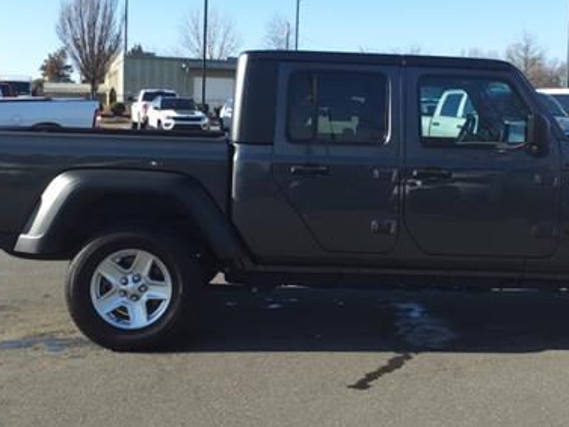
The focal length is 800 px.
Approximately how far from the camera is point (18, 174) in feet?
18.0

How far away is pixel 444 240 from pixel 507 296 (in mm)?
1880

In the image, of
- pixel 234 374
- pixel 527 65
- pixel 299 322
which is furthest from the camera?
pixel 527 65

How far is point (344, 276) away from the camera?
5.48 meters

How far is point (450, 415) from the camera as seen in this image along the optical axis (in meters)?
4.36

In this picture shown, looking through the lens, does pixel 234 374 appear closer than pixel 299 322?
Yes

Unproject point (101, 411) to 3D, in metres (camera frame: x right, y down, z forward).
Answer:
(-0.99, 1.07, 4.56)

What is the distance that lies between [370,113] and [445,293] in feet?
7.55

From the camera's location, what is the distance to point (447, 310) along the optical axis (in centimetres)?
644

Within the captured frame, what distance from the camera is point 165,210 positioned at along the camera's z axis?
217 inches

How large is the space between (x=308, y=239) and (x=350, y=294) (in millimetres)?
1681

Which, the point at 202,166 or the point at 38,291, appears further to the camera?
the point at 38,291

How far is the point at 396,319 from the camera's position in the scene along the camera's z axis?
619 cm

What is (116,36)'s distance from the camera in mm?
49350

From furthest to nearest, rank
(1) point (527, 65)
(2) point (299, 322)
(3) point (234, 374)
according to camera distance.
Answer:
(1) point (527, 65)
(2) point (299, 322)
(3) point (234, 374)

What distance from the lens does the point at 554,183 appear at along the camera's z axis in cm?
517

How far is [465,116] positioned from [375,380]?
6.00 feet

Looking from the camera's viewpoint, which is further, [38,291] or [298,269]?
[38,291]

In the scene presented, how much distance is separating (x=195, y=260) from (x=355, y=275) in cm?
108

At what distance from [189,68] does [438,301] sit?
54.3 meters

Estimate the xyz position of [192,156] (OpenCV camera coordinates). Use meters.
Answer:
(-0.60, -0.38, 5.34)

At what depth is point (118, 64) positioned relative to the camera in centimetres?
6455

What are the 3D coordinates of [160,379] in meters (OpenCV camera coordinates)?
(-0.74, 1.00, 5.01)
